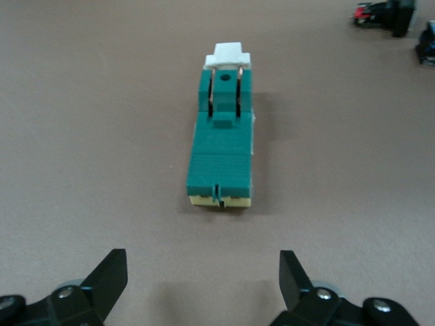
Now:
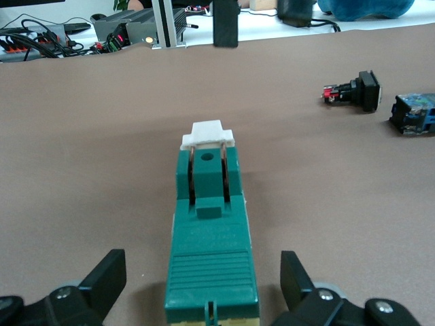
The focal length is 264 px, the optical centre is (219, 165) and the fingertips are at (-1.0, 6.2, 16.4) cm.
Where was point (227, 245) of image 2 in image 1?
[233, 149]
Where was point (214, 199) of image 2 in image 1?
[227, 113]
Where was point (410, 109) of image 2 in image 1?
[434, 38]
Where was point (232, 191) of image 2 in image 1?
[242, 109]
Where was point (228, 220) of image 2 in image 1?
[236, 131]
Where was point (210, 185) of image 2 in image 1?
[225, 102]
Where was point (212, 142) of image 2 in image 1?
[231, 64]
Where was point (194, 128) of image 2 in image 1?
[216, 49]
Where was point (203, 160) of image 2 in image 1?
[221, 80]
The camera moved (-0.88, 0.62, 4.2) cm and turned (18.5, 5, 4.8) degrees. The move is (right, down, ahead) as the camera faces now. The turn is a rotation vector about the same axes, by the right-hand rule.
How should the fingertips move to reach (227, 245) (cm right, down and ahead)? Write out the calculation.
Same point in image 1: (233, 149)
Lens distortion: small
Corrected for the turn = (233, 149) rotated by (-18.5, -5, -4.8) degrees = (212, 236)
Disparity in x = 212 - 227 = -15 px
Pixels from centre = 212 - 219 = -7 px
Depth = (focal length * move right - pixels from centre * move ahead) / disparity = (264 * (-0.88) - (-7) * 4.2) / (-15) = (-232.32 - (-29.4)) / (-15) = -202.92 / (-15) = 13.5 cm
Right of the camera = (x - centre x) * depth / focal length = (227 - 219) * 13.5 / 264 = 0.4 cm
Down from the camera = (y - centre y) * depth / focal length = (245 - 165) * 13.5 / 264 = 4.1 cm
Offset = (right, down, depth) - fingertips = (0.4, 4.1, 13.5) - (-1.0, 6.2, 16.4) = (1.4, -2.1, -2.9) cm
Between the fingers? no
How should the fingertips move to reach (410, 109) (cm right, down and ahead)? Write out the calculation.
Same point in image 1: (434, 38)
Lens distortion: small
Corrected for the turn = (434, 38) rotated by (-18.5, -5, -4.8) degrees = (374, 122)
Disparity in x = 374 - 410 = -36 px
Pixels from centre = 374 - 219 = 155 px
Depth = (focal length * move right - pixels from centre * move ahead) / disparity = (264 * (-0.88) - 155 * 4.2) / (-36) = (-232.32 - 651) / (-36) = -883.32 / (-36) = 24.5 cm
Right of the camera ≈ 17.9 cm
Down from the camera ≈ -5.3 cm
Offset = (right, down, depth) - fingertips = (17.9, -5.3, 24.5) - (-1.0, 6.2, 16.4) = (18.9, -11.5, 8.1) cm
Between the fingers? no
